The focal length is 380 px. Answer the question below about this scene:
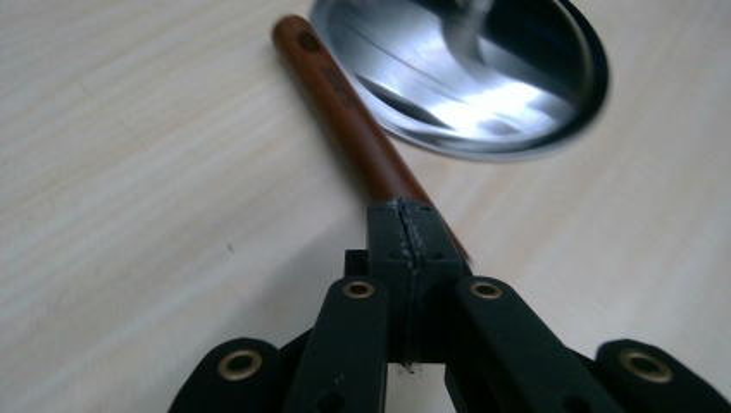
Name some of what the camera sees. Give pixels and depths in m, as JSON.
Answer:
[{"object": "brown wooden handle", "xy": [345, 110], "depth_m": 0.126}]

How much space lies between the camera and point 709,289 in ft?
0.436

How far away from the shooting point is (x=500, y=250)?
0.434 ft

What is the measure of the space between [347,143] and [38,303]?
0.104m

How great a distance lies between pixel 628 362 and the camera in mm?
56

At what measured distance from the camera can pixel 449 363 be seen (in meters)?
0.078

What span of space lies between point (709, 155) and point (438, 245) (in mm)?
160

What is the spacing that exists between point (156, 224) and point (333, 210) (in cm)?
5.9

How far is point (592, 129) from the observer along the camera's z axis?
163 millimetres

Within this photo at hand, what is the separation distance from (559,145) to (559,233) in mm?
42

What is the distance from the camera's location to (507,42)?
177mm

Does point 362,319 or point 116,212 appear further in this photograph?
point 116,212

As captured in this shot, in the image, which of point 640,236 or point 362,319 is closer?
point 362,319

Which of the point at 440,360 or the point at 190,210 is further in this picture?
the point at 190,210

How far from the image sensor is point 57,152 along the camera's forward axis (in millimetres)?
133

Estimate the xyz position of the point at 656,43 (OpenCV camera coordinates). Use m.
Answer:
(0.153, -0.086, 0.196)

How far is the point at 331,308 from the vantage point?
66 millimetres

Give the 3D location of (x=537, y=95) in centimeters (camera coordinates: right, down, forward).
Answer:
(7.6, -5.0, 16.6)
